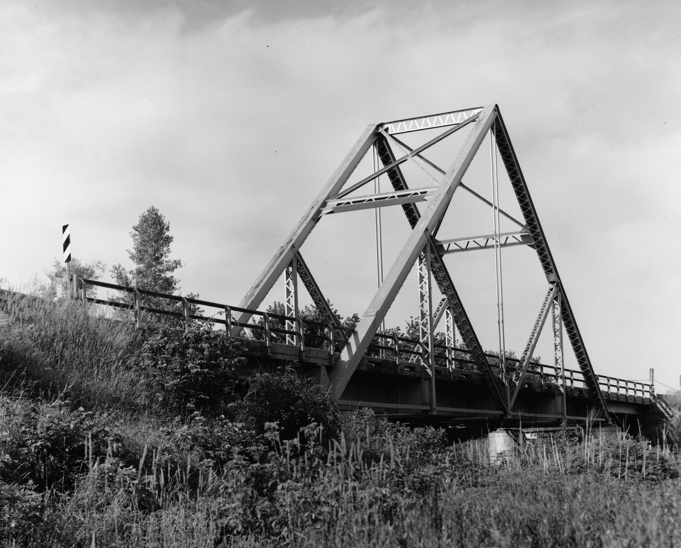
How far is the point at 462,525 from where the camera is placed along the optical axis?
336 inches

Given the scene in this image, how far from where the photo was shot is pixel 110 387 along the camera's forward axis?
47.2 feet

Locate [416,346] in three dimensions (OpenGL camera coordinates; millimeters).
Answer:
(3798, -3631, -40062)

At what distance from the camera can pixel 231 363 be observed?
1566cm

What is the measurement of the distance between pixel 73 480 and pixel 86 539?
5.24ft

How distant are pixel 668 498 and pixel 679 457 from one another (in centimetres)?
614

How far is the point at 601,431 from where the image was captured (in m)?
39.4

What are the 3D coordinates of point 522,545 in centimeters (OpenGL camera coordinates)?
(179, -267, -787)

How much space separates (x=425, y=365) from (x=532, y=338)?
1056 centimetres

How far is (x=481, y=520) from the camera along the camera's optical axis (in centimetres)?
863

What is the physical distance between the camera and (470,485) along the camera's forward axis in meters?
11.6

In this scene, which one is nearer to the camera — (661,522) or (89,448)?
(661,522)

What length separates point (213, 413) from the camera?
15383mm

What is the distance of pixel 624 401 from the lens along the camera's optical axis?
48000 millimetres

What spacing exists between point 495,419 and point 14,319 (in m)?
20.6

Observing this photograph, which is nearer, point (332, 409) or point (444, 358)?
point (332, 409)

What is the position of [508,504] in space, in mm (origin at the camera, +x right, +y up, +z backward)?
(2001, -2741, -9547)

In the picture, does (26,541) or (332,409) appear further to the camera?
(332,409)

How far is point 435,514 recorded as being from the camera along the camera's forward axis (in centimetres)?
898

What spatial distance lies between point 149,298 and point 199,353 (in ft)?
90.3

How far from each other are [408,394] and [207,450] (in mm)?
11834

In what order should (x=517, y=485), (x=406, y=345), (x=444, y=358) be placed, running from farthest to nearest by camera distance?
(x=406, y=345) → (x=444, y=358) → (x=517, y=485)

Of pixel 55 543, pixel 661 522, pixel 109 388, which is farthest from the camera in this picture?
pixel 109 388
